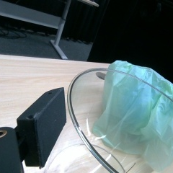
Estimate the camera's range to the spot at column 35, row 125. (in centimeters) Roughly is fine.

7 cm.

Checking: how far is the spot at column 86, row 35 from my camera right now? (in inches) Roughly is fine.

106 in.

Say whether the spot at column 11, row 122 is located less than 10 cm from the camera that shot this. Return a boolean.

False

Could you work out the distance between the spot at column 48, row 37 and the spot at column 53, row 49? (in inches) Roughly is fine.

15 in.

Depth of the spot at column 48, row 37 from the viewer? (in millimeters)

2418 mm.

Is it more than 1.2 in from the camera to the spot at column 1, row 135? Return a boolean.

True

